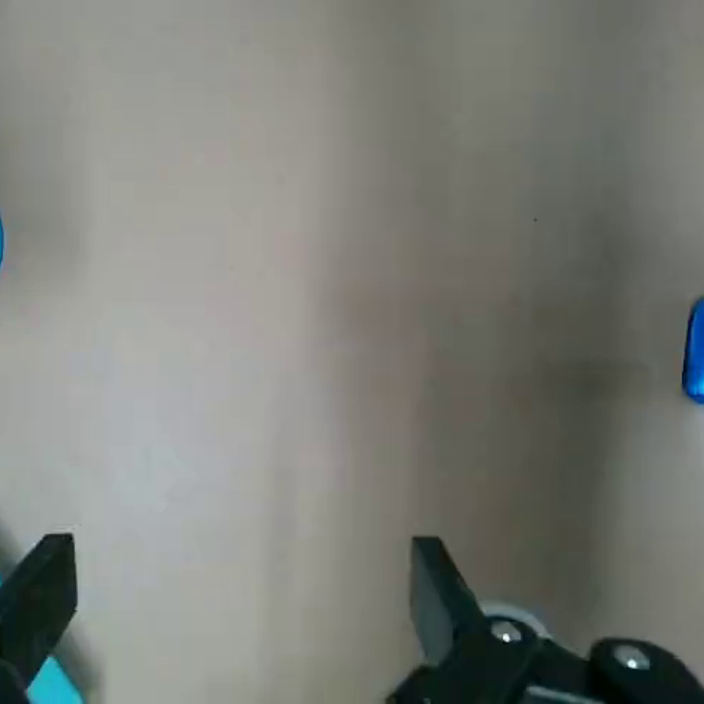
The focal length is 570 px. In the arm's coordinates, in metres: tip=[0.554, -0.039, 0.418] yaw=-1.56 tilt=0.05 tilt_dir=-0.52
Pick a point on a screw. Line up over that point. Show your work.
Screw: pixel (628, 656)
Spot straight below the gripper: (265, 374)
Gap right in the picture ≈ 0.063 m
Gap up in the picture ≈ 0.009 m, ignoring height (the point only appears below the landing spot because of the viewpoint)
Picture right, in the arm's axes = (cos(yaw), sin(yaw)) = (cos(-1.56), sin(-1.56)) = (0.011, -1.000)
Picture up, in the arm's axes = (-sin(yaw), cos(yaw)) = (1.000, 0.011)
Move = gap right × picture right + gap up × picture up = 0.063 × (0.011, -1.000) + 0.009 × (1.000, 0.011) = (0.010, -0.063) m
New position = tip + move = (0.554, -0.039) + (0.010, -0.063) = (0.564, -0.102) m
Length of the move = √(0.010² + (-0.063)²) = 0.064 m
Lined up already (within 0.02 m)? 0.064 ≥ 0.02, so no
